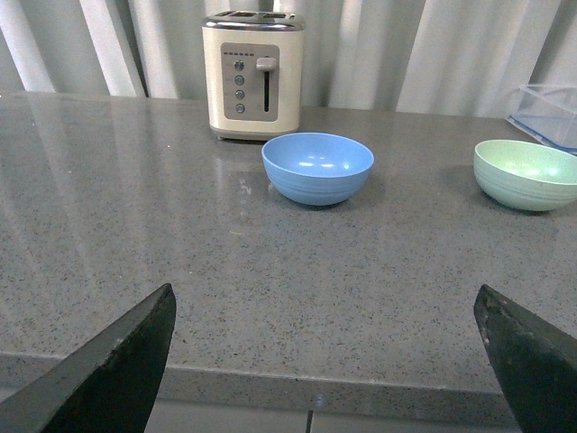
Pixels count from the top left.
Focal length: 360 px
> Which is further into the scene, the point at [352, 372] or the point at [156, 196]?
The point at [156, 196]
> How much distance separates the camera from the point at [106, 122]? Round it. Say it as you would aloud.
Twenty-seven inches
> Tell me the distance from the viewpoint to the point at [266, 69]. Round it. Say it as you would aloud.
Twenty inches
> From where the camera sits, does the point at [82, 258] lie nearer than the point at [71, 195]? Yes or no?
Yes
